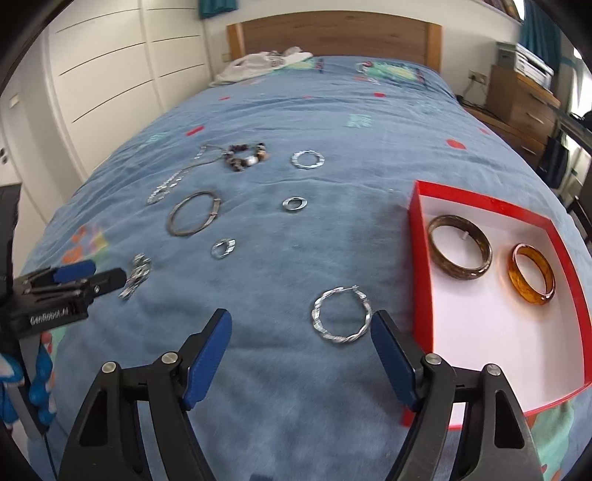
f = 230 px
What's the distance to the surface at (331, 412) from the camera position?
a) 0.04 m b) 0.07 m c) 0.11 m d) 0.18 m
c
how far between the surface at (283, 239) and the surface at (160, 106)
a) 1.56 m b) 2.39 m c) 3.65 m
a
How far is the surface at (374, 257) from me, looking through this camera?
a) 0.06 m b) 0.04 m c) 0.10 m d) 0.18 m
d
What's the depth of the red box near (420, 237) in this frame?
a) 0.09 m b) 0.28 m c) 0.16 m d) 0.49 m
c
How far off is the surface at (243, 371) from whoever took this picture?
a) 0.07 m b) 0.13 m
b
Give me the depth of the surface at (160, 106).
a) 1.05 m b) 0.54 m c) 0.28 m d) 2.03 m
a
Which of the surface at (124, 208) and the surface at (283, 239) is at the front, depth-wise?
a) the surface at (283, 239) b) the surface at (124, 208)
a
